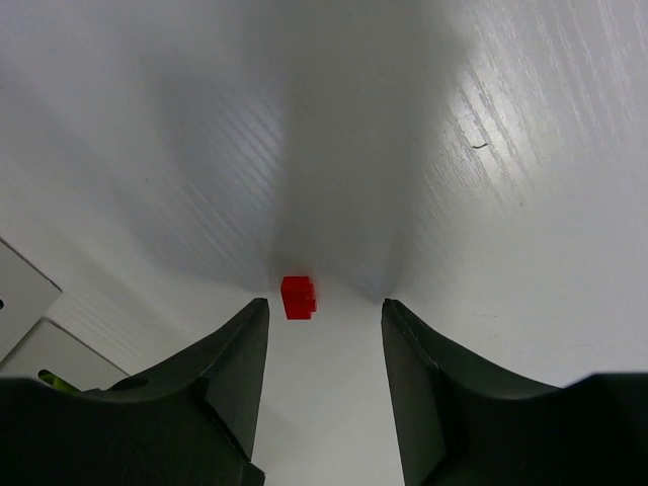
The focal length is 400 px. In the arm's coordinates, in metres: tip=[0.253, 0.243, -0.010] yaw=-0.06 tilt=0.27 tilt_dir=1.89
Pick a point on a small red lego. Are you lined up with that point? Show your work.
Small red lego: pixel (298, 297)
Where the gripper would land: (326, 292)
Offset right in the picture ≈ -0.010 m
Offset up in the picture ≈ 0.001 m
Picture right, in the arm's axes = (cos(yaw), sin(yaw)) = (cos(-0.06), sin(-0.06)) = (0.998, -0.060)
Picture up, in the arm's axes = (-sin(yaw), cos(yaw)) = (0.060, 0.998)
Move = offset right × picture right + offset up × picture up = -0.010 × (0.998, -0.060) + 0.001 × (0.060, 0.998) = (-0.010, 0.002) m
New position = tip + move = (0.253, 0.243) + (-0.010, 0.002) = (0.243, 0.245) m
Length of the move = √((-0.010)² + 0.002²) = 0.010 m
Lined up (within 0.02 m)? 0.010 < 0.02, so yes
